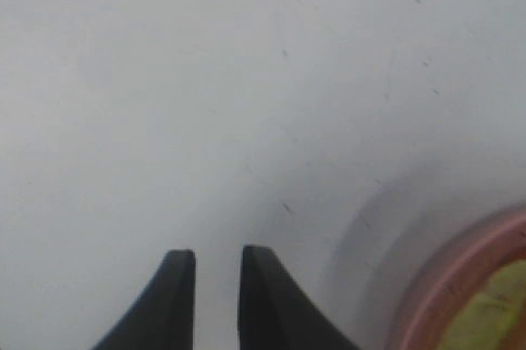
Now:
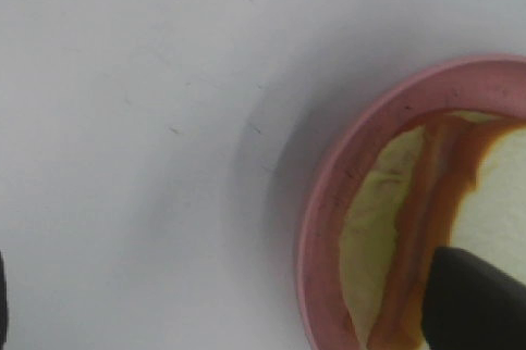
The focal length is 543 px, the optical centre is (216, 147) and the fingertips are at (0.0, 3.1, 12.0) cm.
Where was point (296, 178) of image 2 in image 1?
[396, 280]
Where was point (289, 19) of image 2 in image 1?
[420, 122]
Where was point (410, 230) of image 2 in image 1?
out of view
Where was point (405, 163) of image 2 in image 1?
[516, 292]
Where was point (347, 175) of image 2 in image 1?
[450, 290]
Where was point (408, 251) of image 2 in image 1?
out of view
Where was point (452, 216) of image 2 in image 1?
out of view
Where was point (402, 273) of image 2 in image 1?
out of view
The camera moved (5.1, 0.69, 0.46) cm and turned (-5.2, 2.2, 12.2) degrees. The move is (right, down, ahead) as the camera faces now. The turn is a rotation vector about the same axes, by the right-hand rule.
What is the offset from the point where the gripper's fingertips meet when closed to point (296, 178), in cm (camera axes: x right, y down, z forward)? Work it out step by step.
Match in image 1: (396, 280)
Lens distortion: small
Corrected for the turn = (396, 280) rotated by (5.2, -2.2, -12.2) degrees = (389, 190)
Shift in x = 389 − 296 = 93 px
Pixels from centre = 389 − 216 = 173 px
Depth = (focal length × move right − pixels from centre × move ahead) ÷ shift = (543 × 5.1 − 173 × 0.46) ÷ 93 = (2769.3 − 79.58) ÷ 93 = 2689.72 ÷ 93 = 28.9 cm
Right of the camera = (x − centre x) × depth ÷ focal length = (296 − 216) × 28.9 ÷ 543 = 4.3 cm
Down from the camera = (y − centre y) × depth ÷ focal length = (178 − 147) × 28.9 ÷ 543 = 1.6 cm
Offset = (right, down, depth) − fingertips = (4.3, 1.6, 28.9) − (0.0, 3.1, 12.0) = (4.3, -1.5, 16.9) cm
Would closing now pinch that exact spot? no
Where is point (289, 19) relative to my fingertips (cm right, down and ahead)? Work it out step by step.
Match in image 1: (420, 122)
Lens distortion: small
Corrected for the turn = (420, 122) rotated by (5.2, -2.2, -12.2) degrees = (384, 33)
Shift in x = 384 − 289 = 95 px
Pixels from centre = 384 − 216 = 168 px
Depth = (focal length × move right − pixels from centre × move ahead) ÷ shift = (543 × 5.1 − 168 × 0.46) ÷ 95 = (2769.3 − 77.28) ÷ 95 = 2692.02 ÷ 95 = 28.3 cm
Right of the camera = (x − centre x) × depth ÷ focal length = (289 − 216) × 28.3 ÷ 543 = 3.8 cm
Down from the camera = (y − centre y) × depth ÷ focal length = (19 − 147) × 28.3 ÷ 543 = -6.7 cm
Offset = (right, down, depth) − fingertips = (3.8, -6.7, 28.3) − (0.0, 3.1, 12.0) = (3.8, -9.8, 16.3) cm
Would closing now pinch that exact spot? no
